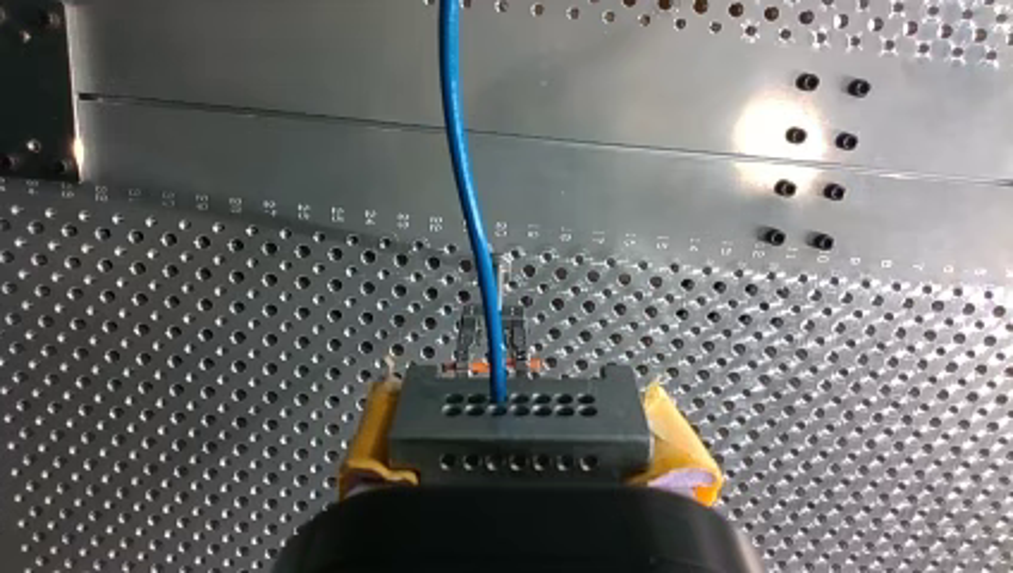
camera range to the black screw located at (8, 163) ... 417 mm.
